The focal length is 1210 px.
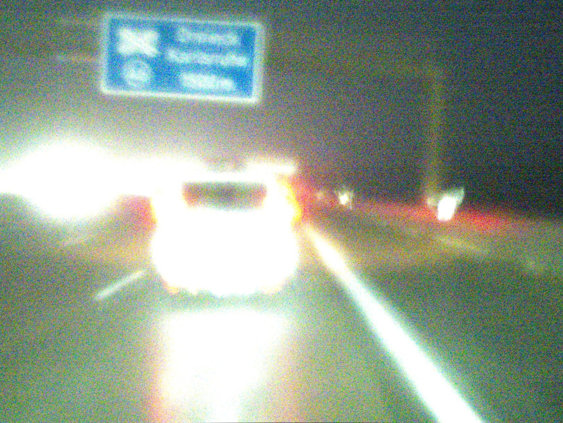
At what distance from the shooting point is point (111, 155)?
151 feet

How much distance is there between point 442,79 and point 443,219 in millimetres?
13851

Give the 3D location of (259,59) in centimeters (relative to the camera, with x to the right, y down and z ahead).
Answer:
(-82, -574, 4588)

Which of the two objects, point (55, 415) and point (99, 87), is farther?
point (99, 87)

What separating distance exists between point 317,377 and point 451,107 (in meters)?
37.0

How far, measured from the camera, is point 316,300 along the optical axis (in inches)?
571

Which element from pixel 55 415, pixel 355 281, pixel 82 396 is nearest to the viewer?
pixel 55 415

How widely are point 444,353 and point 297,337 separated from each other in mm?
1820

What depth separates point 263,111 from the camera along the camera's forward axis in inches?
1810

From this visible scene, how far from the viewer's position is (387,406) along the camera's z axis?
8.77 meters

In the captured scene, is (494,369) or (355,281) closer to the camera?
(494,369)

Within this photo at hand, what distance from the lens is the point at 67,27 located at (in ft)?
149

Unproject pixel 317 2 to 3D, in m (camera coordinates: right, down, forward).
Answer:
(1.37, -7.87, 45.79)

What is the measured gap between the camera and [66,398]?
8.87m

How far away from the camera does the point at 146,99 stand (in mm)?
45980

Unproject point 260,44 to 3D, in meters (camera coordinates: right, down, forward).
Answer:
(-0.81, -6.31, 45.88)

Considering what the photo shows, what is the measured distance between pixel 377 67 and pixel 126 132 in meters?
9.89

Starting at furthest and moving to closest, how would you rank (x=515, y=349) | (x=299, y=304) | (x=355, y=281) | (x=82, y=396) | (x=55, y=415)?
(x=355, y=281)
(x=299, y=304)
(x=515, y=349)
(x=82, y=396)
(x=55, y=415)

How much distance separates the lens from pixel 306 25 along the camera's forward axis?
4576 centimetres

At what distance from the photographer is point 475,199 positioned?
3333cm

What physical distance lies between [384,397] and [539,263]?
14.3 metres

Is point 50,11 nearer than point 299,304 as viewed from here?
No

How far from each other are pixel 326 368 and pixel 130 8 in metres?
37.1
